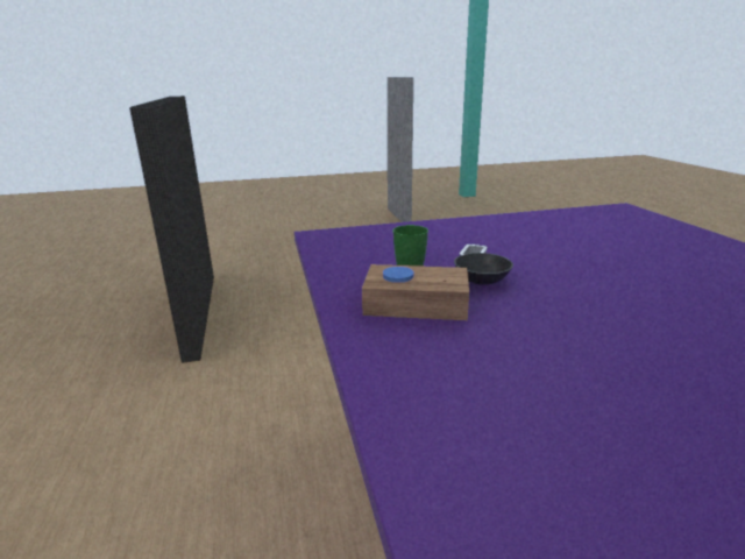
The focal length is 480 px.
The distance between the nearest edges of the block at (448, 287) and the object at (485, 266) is 0.8 in.
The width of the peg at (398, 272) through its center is 2.1 in.
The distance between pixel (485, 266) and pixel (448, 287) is 8.4 in.
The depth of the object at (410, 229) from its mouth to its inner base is 3.3 in.
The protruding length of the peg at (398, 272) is 0.3 in.
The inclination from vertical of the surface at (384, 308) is 0°.
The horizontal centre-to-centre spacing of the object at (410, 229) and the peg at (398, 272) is 5.6 in.
